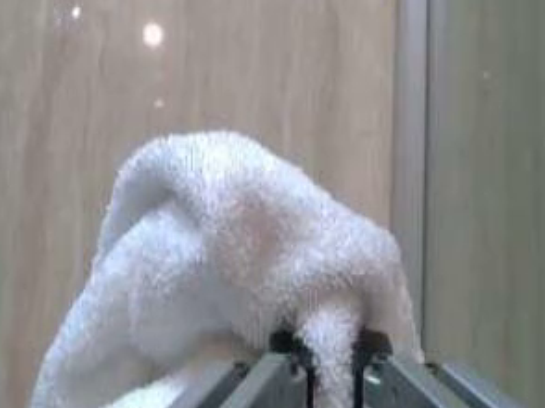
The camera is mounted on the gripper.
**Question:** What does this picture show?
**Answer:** A gripper at the bottom of the view is holding a bunched-up white towel in front of a light wood-look surface with a grey strip on the right.

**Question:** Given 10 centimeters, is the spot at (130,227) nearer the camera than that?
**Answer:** No

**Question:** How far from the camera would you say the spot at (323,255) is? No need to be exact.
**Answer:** ~19 centimeters

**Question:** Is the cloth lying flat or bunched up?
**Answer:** Bunched up

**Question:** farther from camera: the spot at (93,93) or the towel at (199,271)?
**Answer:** The spot at (93,93)

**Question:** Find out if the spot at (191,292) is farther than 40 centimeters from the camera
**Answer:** No

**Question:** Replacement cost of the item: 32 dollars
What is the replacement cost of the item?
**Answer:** 32 dollars

